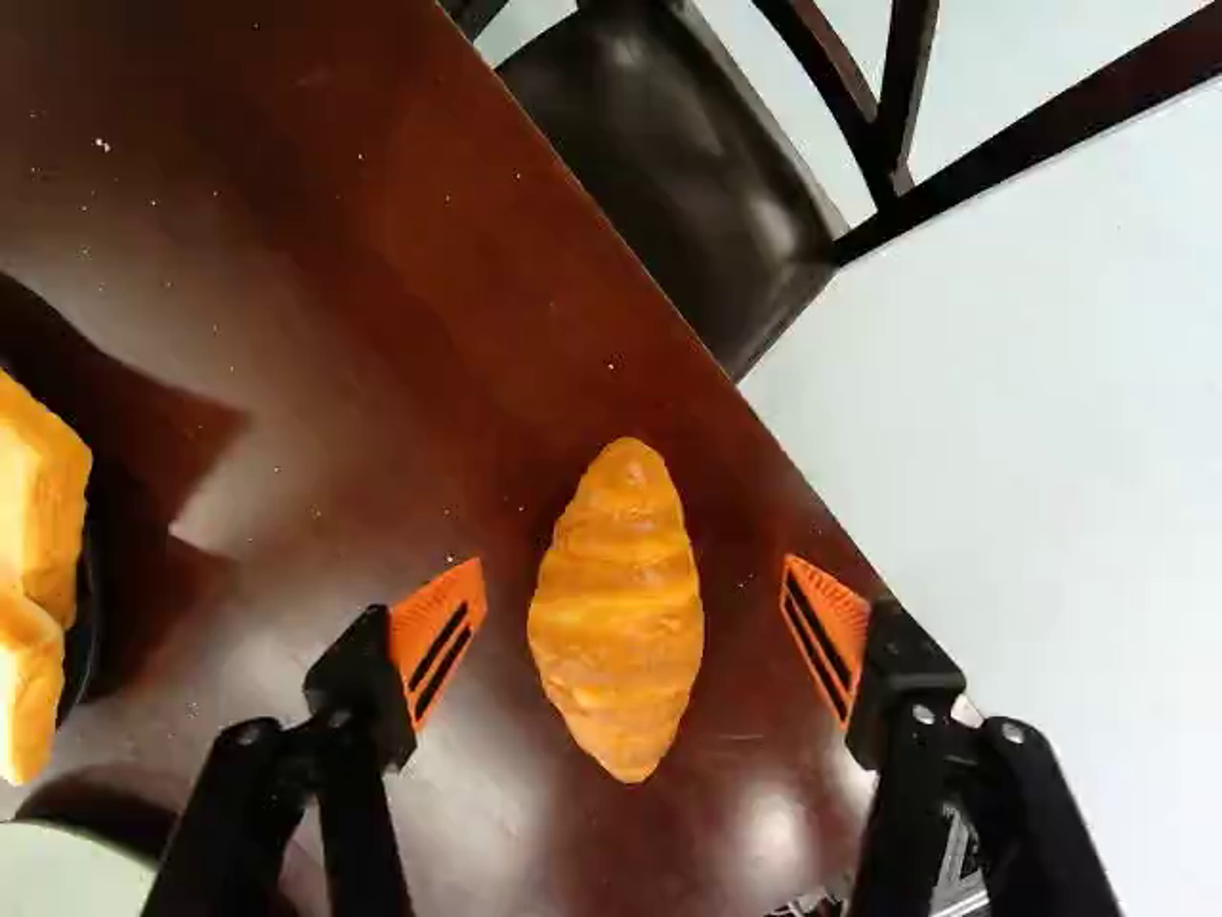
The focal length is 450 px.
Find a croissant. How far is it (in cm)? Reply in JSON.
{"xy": [617, 616], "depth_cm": 15.5}
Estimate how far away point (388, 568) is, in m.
0.201
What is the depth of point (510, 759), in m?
0.220
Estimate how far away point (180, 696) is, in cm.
22.4
